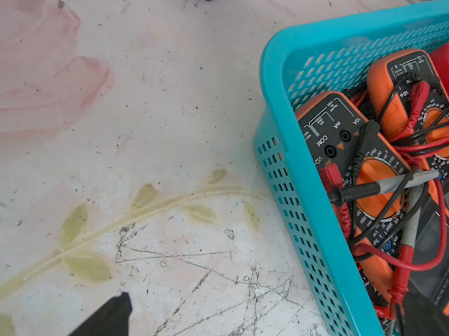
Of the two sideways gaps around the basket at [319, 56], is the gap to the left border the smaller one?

no

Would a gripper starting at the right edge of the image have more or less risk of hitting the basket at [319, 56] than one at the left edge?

more

